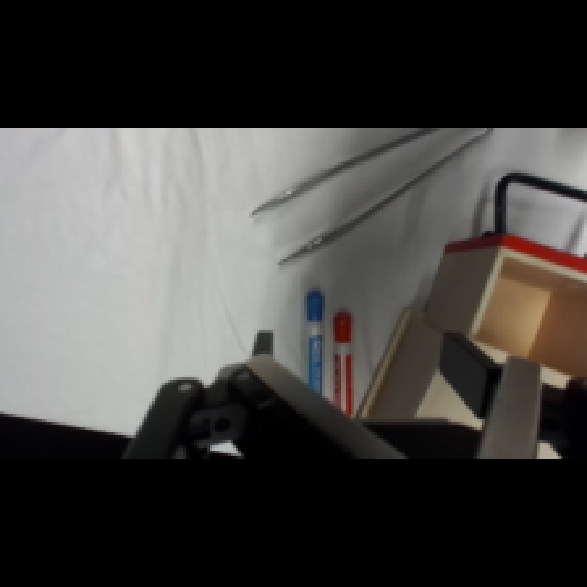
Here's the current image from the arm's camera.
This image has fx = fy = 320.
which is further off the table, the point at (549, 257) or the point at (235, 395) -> the point at (235, 395)
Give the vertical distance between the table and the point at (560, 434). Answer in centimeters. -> 21.9 cm
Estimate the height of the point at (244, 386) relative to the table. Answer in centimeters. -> 22.1 cm
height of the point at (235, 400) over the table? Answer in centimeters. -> 22.0 cm
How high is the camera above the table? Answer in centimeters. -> 31.5 cm
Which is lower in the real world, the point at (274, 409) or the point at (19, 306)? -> the point at (19, 306)
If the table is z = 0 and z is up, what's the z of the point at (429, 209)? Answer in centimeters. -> 0.0 cm
